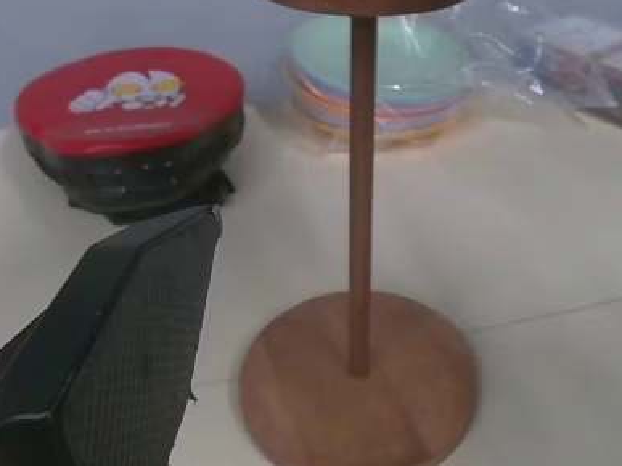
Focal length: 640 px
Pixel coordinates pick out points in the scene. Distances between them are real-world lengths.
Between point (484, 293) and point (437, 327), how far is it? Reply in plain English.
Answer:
Straight-line distance, point (437, 327) to point (484, 293): 54 millimetres.
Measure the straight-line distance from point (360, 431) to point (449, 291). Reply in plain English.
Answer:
Measured in 3D, the distance from point (360, 431) to point (449, 291) is 134 millimetres.
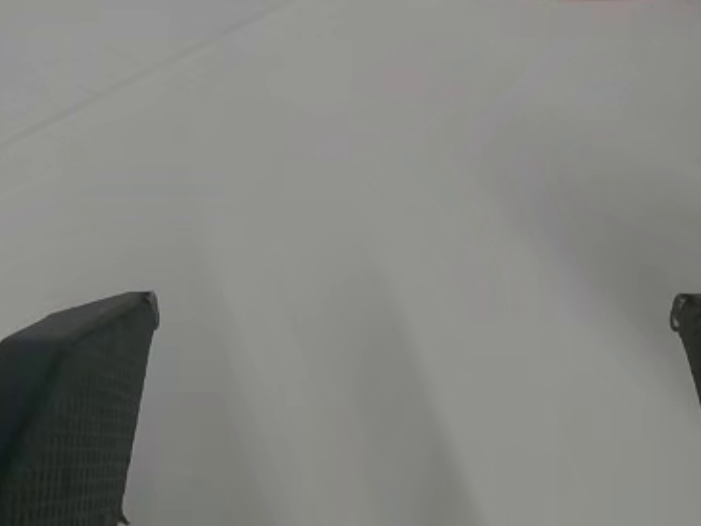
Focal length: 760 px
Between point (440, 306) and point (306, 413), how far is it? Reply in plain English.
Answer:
Straight-line distance, point (306, 413) to point (440, 306): 51 millimetres.
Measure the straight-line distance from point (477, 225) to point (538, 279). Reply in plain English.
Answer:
Measured in 3D, the distance from point (477, 225) to point (538, 279) is 28 millimetres.
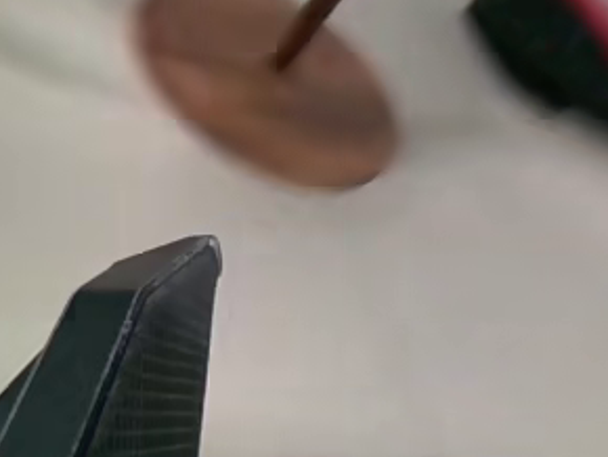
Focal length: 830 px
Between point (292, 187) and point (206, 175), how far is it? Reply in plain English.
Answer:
Straight-line distance, point (206, 175) to point (292, 187): 43 millimetres.
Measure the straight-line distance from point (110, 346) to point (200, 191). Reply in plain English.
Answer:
Measured in 3D, the distance from point (110, 346) to point (200, 191) is 269 millimetres.
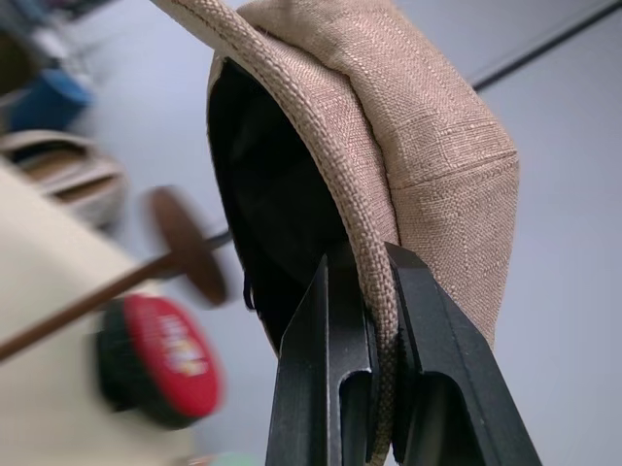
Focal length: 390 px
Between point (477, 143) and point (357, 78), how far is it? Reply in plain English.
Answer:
Straight-line distance, point (357, 78) to point (477, 143): 40 millimetres.
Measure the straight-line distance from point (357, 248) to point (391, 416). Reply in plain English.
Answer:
Measured in 3D, the distance from point (357, 248) to point (391, 416) is 30 millimetres.
